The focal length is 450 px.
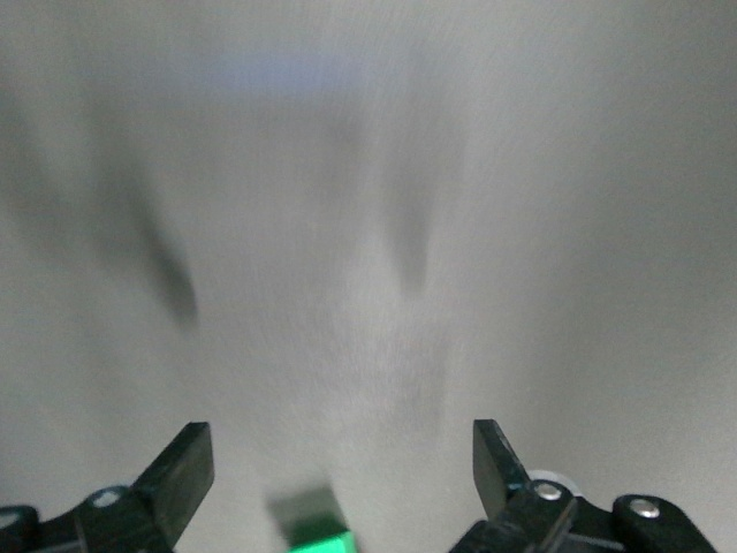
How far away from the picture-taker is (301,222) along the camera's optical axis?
0.169 meters

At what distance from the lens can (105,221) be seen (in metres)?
0.158

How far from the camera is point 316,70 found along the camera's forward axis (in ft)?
0.481

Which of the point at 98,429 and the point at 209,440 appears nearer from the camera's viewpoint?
the point at 209,440

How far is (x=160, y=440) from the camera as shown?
20.3 centimetres

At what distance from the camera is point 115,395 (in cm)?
19.0

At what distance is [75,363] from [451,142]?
17.3 centimetres

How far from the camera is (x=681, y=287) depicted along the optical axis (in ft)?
0.677

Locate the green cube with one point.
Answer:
[331,546]

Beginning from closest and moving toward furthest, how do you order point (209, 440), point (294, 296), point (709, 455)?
point (209, 440), point (294, 296), point (709, 455)

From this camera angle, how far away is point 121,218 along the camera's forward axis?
159 mm

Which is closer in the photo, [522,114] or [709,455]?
[522,114]

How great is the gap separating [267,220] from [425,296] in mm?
72

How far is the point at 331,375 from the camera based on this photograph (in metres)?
0.200

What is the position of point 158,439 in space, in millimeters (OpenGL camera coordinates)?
(-98, -72, -203)

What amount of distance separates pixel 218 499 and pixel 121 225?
0.145 metres

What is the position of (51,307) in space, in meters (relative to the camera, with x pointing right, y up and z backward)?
(-0.122, -0.010, -0.169)

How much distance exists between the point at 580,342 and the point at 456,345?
62 mm
